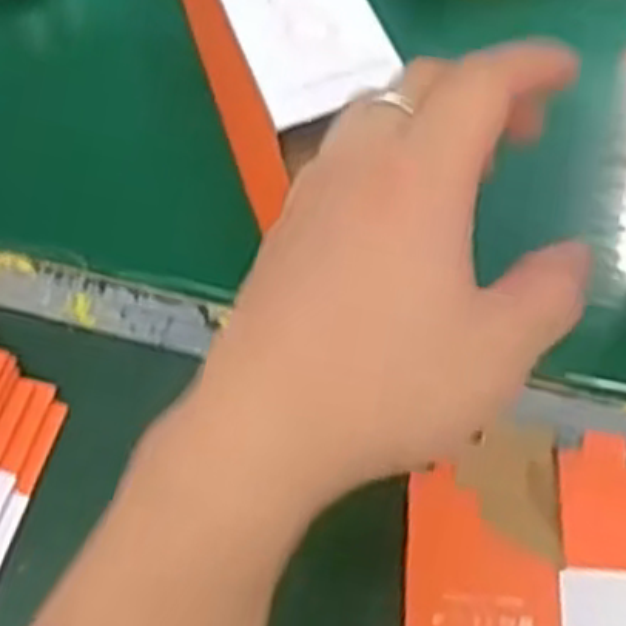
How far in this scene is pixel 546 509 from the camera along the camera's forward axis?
41.9cm

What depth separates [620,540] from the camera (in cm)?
41.2

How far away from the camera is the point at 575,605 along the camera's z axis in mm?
403

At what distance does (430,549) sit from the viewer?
41.5 cm

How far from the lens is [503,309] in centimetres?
28.7

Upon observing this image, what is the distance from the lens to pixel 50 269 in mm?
492

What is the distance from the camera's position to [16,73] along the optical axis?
2.128ft

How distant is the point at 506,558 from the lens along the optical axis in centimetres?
41.1
